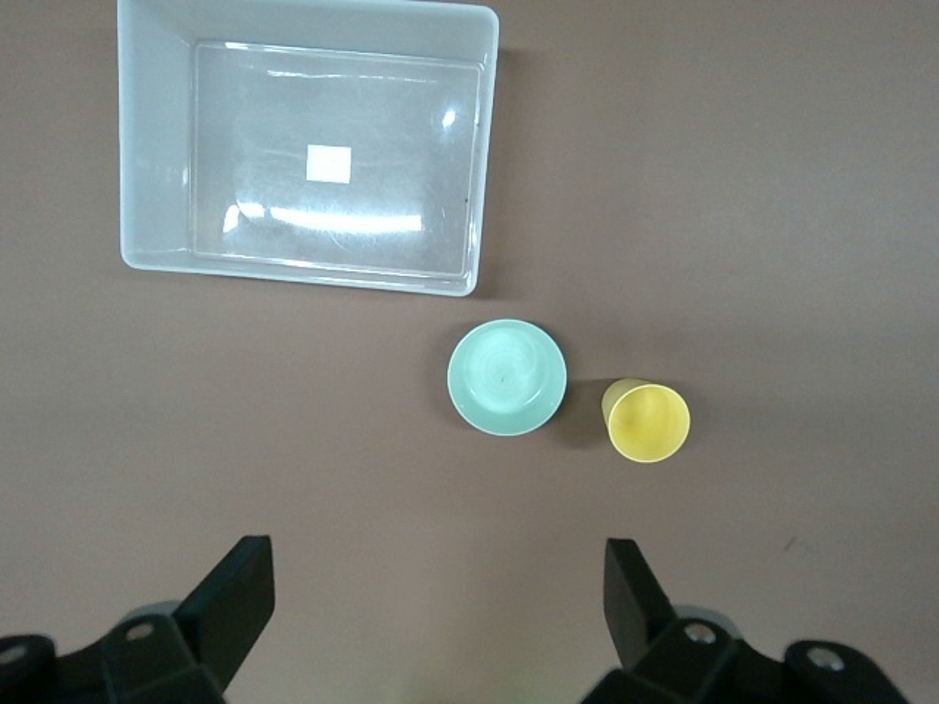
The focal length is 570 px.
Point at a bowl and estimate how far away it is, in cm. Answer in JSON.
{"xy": [505, 377], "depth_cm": 61.5}
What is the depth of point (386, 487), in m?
0.640
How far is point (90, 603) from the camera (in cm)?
67.1
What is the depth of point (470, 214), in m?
0.589
